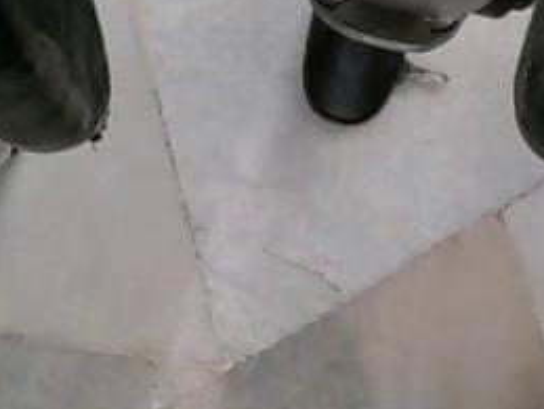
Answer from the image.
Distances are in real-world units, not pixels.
<question>How much is the distance from the spot at pixel column 450, row 313 to the spot at pixel column 326, row 233? Tell me briefly.</question>
<answer>Somewhere around 10.5 cm.</answer>
<question>How far off is the spot at pixel column 332, row 342 from whoever took this picture? Tell me briefly.</question>
<answer>Depth: 60.8 cm.</answer>
<question>For this image, is the spot at pixel column 458, row 89 less than 32 cm away from the camera? Reply YES or NO.</question>
<answer>NO</answer>
<question>Guess how far the spot at pixel column 255, row 7 is from the lens. Tell me briefly.</question>
<answer>Depth: 59.9 cm.</answer>
<question>Please tell me the depth of the spot at pixel column 326, row 233 as seen from the camera. Tell me briefly.</question>
<answer>Maybe 60.4 cm.</answer>
<question>What is the depth value of the spot at pixel column 238, row 36? Tell me briefly.</question>
<answer>It's roughly 60.0 cm from the lens.</answer>
<question>What's the distance from my viewpoint to the spot at pixel column 435, row 342? Tell me briefly.</question>
<answer>Its depth is about 60.5 cm.</answer>
<question>Tell me the distance from the camera to the spot at pixel column 450, row 313. Tell me briefly.</question>
<answer>Its depth is about 60.4 cm.</answer>
